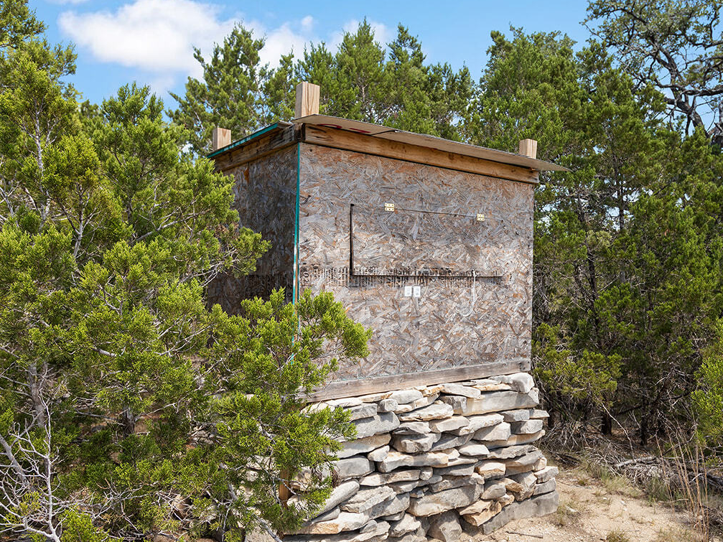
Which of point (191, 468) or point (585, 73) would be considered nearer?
point (191, 468)

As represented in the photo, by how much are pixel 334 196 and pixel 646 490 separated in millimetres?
5054

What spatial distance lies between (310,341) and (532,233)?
3513 millimetres

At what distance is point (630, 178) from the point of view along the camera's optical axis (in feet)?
24.9

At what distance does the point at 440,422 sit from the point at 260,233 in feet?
7.72

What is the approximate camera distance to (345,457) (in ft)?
15.1

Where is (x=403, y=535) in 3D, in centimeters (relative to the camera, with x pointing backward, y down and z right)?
(-490, 237, 39)

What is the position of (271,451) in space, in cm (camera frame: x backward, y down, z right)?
(-338, 108, -52)

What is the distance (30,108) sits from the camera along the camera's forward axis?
3.64m

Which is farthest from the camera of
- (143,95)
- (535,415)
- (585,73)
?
(585,73)

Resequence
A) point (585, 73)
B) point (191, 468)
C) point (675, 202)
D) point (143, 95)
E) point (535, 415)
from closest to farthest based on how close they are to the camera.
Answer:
point (191, 468)
point (143, 95)
point (535, 415)
point (675, 202)
point (585, 73)

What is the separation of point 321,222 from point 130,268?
169cm

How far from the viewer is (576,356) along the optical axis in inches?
289

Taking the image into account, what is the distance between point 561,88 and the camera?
8445 millimetres

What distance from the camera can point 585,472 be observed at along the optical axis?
6.88 meters

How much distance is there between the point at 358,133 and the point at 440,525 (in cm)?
367

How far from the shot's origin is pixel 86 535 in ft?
9.27

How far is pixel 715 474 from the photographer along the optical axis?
6259 millimetres

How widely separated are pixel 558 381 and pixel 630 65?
34.6 ft

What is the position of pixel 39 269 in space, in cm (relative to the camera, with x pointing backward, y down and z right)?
(-327, 0, -172)

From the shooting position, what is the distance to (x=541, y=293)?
786 cm

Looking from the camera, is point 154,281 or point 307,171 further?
point 307,171
